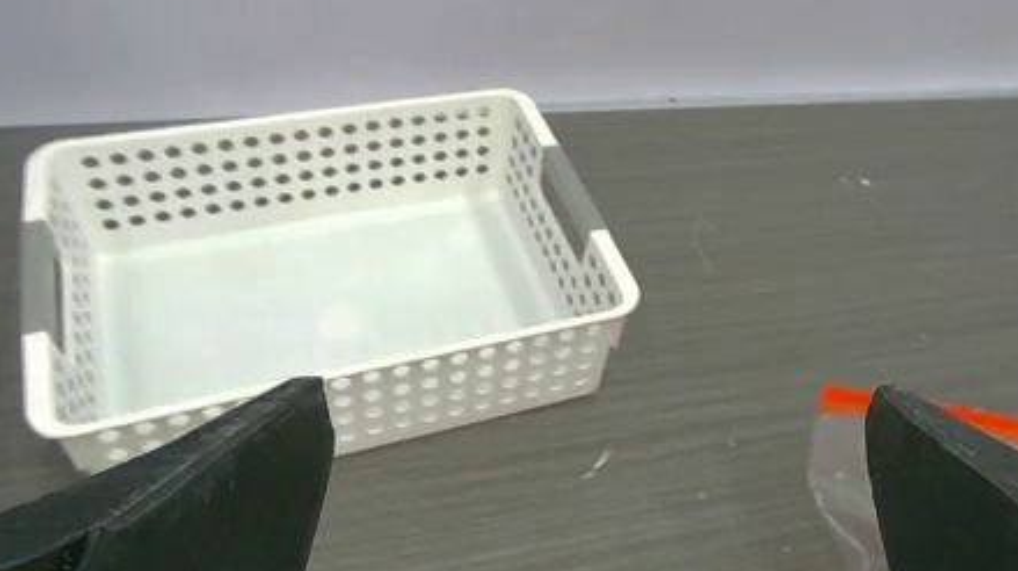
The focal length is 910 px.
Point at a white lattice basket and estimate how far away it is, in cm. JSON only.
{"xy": [416, 254], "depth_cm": 60.1}
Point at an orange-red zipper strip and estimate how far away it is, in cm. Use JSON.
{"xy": [838, 400], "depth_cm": 42.3}
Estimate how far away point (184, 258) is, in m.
0.568
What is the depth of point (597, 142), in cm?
71.5
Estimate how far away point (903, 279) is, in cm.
66.0
